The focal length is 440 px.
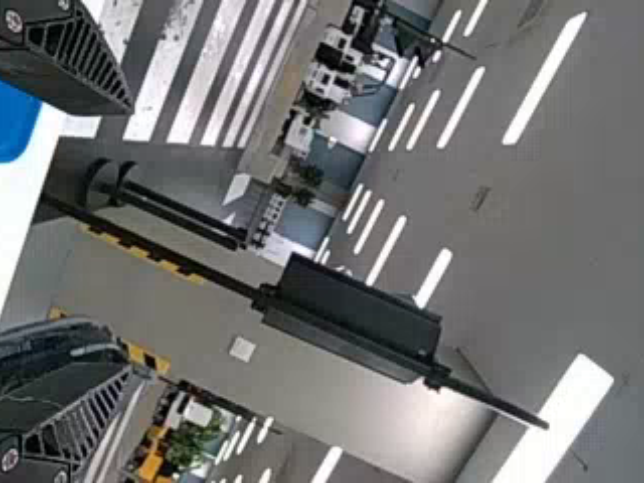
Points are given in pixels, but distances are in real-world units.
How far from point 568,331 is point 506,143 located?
231.2 centimetres

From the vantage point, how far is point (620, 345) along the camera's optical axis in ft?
6.72

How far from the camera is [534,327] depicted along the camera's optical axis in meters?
2.67

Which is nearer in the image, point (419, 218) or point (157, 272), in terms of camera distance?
point (157, 272)

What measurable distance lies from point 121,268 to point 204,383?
0.83 metres

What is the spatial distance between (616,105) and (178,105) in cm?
288.9

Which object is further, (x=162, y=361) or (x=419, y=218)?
(x=419, y=218)

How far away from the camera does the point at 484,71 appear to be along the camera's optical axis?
5.90 m

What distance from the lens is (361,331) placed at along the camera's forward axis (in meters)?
1.80

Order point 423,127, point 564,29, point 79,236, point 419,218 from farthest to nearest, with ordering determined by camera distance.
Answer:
point 423,127 > point 419,218 > point 564,29 > point 79,236

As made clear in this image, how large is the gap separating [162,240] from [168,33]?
119.3 centimetres

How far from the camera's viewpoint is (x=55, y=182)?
6.471 ft

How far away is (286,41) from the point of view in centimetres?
568.1

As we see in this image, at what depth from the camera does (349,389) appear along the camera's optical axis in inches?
100.09

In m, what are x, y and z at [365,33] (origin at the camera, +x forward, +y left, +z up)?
(8.519, -0.830, 4.073)

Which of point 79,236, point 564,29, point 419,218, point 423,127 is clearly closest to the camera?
point 79,236

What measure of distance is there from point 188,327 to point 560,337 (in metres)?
2.06

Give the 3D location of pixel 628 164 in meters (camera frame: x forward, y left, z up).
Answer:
(2.516, -1.697, 0.432)

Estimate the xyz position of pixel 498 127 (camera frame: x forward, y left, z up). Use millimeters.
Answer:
(4579, -1797, 1171)

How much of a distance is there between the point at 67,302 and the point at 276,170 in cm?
500.6

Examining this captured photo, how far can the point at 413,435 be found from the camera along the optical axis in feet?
8.51

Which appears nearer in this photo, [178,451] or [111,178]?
[111,178]

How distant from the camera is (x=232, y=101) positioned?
4.38 meters
